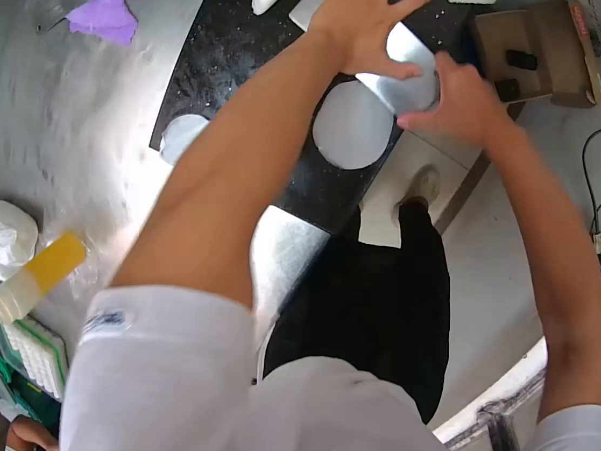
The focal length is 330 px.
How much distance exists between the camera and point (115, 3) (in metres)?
0.360

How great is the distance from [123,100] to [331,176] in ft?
1.130

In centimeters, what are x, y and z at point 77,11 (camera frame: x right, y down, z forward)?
(-35.2, -35.7, 35.9)

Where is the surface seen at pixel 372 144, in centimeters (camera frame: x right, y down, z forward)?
(9.2, -10.5, 41.4)

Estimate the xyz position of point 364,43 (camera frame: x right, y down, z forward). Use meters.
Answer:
(0.072, -0.203, 0.325)

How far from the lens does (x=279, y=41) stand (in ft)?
1.200

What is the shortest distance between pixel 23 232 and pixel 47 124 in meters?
0.227

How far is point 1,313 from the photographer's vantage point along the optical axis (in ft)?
1.211

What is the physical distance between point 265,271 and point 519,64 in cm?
95.2

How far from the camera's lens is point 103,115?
1.485ft

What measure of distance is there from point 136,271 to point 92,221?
487mm

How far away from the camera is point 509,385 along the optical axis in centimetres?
60.9

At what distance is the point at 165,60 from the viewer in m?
0.405

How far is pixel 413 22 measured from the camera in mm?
332

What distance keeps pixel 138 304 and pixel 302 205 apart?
0.344m

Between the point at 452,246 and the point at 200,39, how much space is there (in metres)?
0.939

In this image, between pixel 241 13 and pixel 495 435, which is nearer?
pixel 241 13

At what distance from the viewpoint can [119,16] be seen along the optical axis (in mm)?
373

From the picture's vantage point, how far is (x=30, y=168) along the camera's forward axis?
510 millimetres
